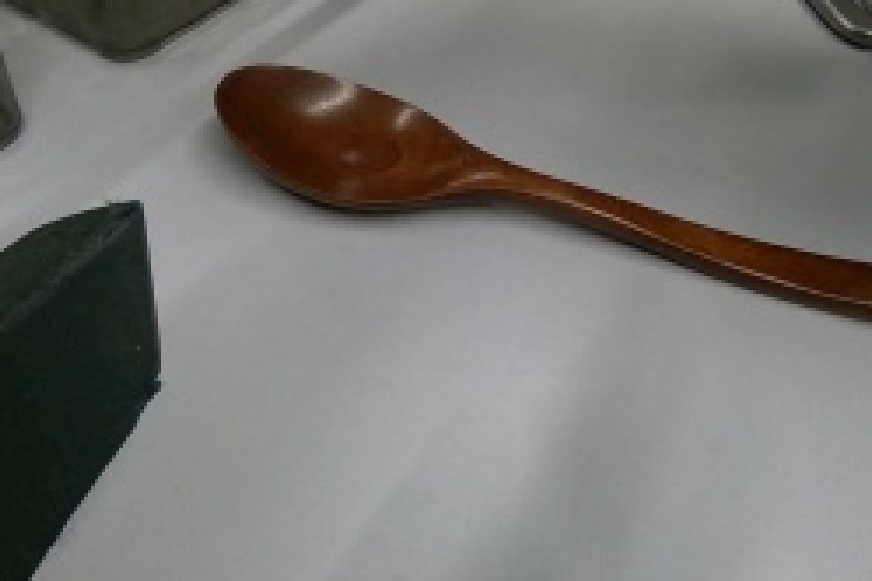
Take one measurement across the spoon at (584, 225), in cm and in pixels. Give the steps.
Physical size ≈ 17.3 cm
Edges: (216, 103), (861, 317)
Size in pixels = √((861 − 216)² + (317 − 103)²) = 680 px
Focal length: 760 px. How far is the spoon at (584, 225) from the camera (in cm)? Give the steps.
Distance = focal length × physical size / size in pixels = 760 × 17.3 / 680 = 19.3 cm
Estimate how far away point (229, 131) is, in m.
0.192
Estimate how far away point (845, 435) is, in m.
0.169
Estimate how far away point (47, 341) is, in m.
0.069
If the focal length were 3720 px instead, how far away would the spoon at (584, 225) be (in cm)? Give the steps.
Distance = focal length × physical size / size in pixels = 3720 × 17.3 / 680 = 94.6 cm
